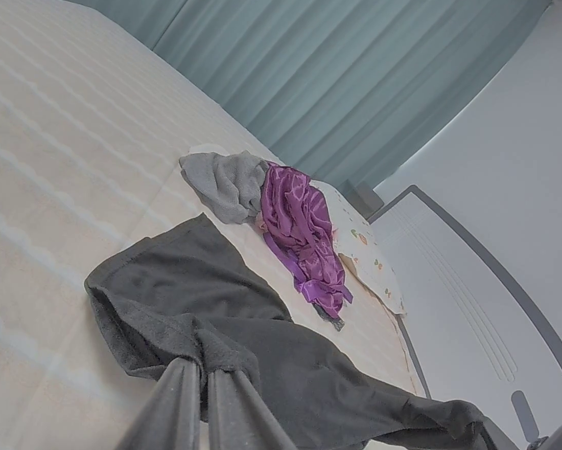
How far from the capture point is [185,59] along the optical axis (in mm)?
1381

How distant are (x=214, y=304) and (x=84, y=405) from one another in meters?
0.17

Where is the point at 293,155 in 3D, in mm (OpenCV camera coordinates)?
(87, -448, 1733)

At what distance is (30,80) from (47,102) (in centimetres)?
6.7

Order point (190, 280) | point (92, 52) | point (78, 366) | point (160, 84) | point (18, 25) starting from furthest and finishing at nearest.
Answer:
point (160, 84) → point (92, 52) → point (18, 25) → point (190, 280) → point (78, 366)

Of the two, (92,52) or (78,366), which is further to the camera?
(92,52)

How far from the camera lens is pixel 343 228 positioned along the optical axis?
39.37 inches

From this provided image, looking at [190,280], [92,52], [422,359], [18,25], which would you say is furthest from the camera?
[422,359]

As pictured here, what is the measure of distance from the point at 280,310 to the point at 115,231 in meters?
0.25

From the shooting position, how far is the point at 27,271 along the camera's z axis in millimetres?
149

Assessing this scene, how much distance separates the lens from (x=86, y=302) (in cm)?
18.1

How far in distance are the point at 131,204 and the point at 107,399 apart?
23.4 centimetres

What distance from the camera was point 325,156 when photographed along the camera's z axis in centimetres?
174.9

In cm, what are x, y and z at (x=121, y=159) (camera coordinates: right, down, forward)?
(-23.4, -10.1, 34.1)

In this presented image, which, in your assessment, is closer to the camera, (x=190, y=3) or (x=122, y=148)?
(x=122, y=148)

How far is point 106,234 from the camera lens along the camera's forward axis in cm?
24.1

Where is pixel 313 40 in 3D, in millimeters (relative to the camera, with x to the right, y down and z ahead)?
(245, -1060, 1396)

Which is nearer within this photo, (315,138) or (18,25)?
(18,25)

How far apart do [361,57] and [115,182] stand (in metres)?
1.65

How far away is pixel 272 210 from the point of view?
1.665 ft

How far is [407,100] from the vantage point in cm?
159.6

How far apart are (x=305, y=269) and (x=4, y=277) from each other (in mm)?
507

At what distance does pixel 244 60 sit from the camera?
1.42 meters
